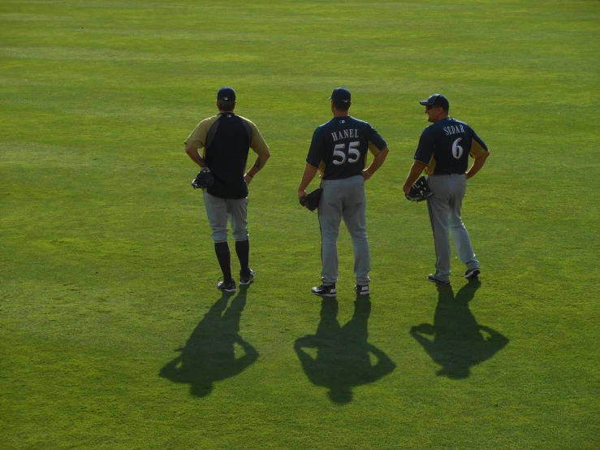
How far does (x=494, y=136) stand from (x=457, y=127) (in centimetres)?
1129

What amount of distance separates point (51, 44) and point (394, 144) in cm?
2055

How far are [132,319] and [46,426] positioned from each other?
3.42 m

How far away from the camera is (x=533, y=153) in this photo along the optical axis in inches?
982

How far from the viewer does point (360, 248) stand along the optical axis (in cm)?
1555

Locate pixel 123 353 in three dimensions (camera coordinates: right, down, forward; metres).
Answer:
(-1.41, 1.02, 13.36)

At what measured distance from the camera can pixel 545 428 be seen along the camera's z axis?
36.4 feet

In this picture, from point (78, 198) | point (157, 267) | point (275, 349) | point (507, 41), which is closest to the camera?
point (275, 349)

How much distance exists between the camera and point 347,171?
15219mm

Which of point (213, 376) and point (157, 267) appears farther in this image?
point (157, 267)

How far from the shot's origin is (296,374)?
499 inches

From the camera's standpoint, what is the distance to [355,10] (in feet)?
188

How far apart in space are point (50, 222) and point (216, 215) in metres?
4.41

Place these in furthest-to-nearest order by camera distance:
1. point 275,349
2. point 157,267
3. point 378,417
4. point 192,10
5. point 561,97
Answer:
point 192,10, point 561,97, point 157,267, point 275,349, point 378,417

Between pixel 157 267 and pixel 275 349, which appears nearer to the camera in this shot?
pixel 275 349

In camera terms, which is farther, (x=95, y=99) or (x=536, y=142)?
(x=95, y=99)

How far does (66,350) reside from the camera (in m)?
13.4

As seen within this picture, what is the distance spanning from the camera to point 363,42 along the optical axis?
44906mm

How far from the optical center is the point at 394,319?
14711mm

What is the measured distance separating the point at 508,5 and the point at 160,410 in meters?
49.0

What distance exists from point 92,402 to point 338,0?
52363mm

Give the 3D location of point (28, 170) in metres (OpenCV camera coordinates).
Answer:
(-3.82, -0.76, 23.66)

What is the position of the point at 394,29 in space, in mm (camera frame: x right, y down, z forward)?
(2746, -5692, 49000)
